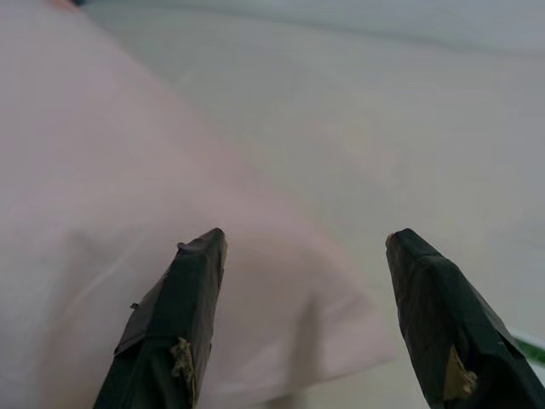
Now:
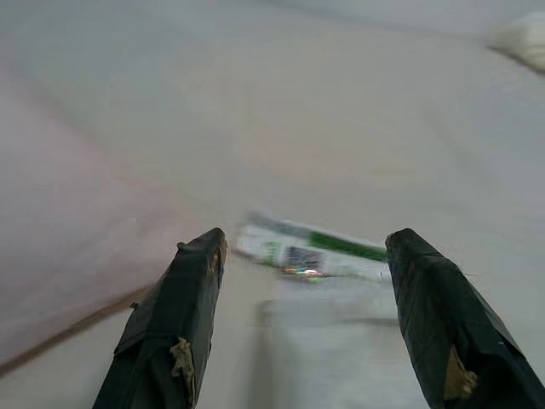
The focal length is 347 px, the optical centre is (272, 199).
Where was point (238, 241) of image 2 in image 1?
hidden
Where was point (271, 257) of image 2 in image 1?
hidden
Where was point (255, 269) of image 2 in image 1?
hidden
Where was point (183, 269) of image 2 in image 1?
on the gripper
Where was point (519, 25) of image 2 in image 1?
out of view
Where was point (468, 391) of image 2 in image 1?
on the gripper
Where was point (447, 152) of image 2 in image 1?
out of view
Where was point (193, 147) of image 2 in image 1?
[351, 204]
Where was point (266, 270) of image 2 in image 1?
hidden
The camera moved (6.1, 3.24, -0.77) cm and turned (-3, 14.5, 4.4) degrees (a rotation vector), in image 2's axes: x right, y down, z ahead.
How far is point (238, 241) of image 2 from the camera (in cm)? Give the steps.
Same point in image 1: hidden, so can't triangulate
Depth by eye ≈ 23.1 cm
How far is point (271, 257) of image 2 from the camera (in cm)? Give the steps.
Same point in image 1: hidden, so can't triangulate
Depth by eye ≈ 22.4 cm
